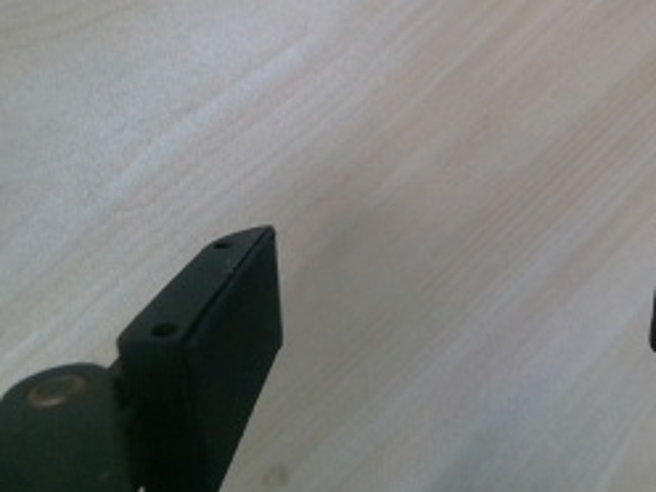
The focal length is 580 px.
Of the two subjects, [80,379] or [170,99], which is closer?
[80,379]

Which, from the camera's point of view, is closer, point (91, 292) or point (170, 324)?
point (170, 324)

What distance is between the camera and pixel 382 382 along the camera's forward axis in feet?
0.492

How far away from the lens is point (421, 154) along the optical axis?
0.154 meters

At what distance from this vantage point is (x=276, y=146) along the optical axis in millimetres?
146

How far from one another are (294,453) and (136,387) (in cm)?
8.2

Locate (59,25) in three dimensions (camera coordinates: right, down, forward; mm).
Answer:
(-60, -50, 138)

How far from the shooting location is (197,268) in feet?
0.292

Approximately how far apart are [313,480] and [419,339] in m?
0.044

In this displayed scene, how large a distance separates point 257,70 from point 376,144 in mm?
35

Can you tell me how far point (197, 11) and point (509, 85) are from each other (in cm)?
8.6

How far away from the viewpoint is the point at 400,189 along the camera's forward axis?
0.152 metres

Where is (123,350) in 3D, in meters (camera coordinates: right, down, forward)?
(-0.023, 0.012, 0.071)

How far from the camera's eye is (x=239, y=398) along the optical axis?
8.7 cm

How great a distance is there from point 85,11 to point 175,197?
0.153ft

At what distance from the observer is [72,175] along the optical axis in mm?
138

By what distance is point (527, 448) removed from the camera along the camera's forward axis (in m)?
0.158

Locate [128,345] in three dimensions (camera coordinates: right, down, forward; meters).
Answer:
(-0.023, 0.011, 0.071)

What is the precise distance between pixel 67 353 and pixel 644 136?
17.0 centimetres

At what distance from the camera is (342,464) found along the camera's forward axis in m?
0.148

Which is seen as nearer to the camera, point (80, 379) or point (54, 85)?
point (80, 379)
